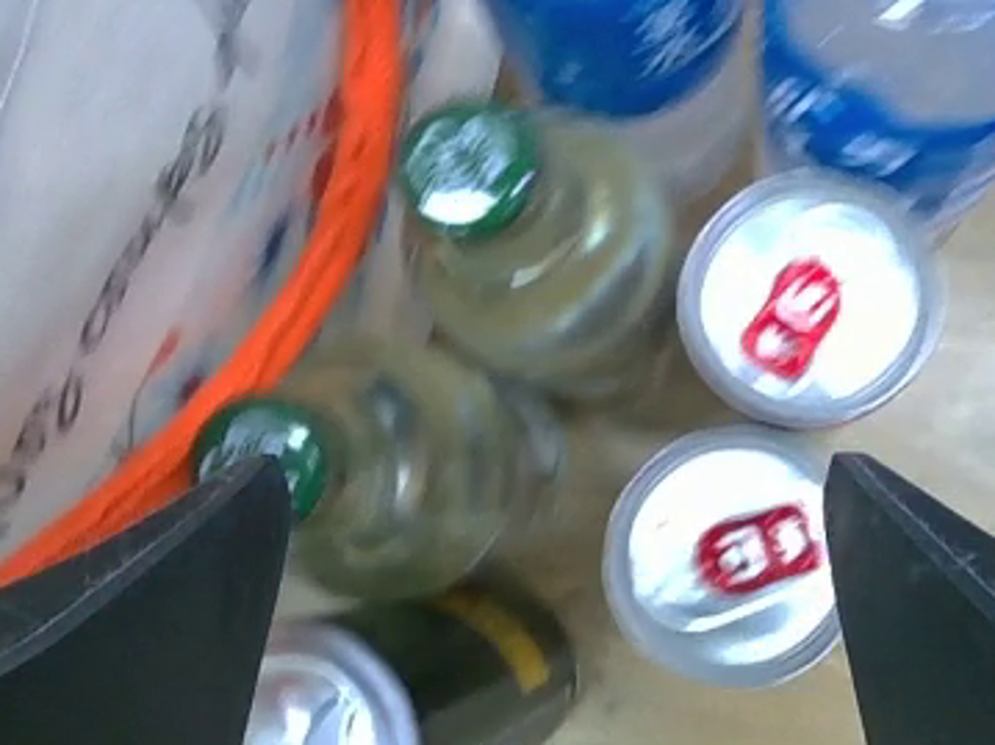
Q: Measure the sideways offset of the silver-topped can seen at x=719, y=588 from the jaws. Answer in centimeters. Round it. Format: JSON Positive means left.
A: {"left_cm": -3}
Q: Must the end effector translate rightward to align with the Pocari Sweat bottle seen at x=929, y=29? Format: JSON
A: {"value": true}
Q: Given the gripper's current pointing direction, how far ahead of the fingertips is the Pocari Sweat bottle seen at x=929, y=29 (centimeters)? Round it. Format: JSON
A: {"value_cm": 7}
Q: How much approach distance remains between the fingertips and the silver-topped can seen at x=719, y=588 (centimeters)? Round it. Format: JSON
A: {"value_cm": 2}
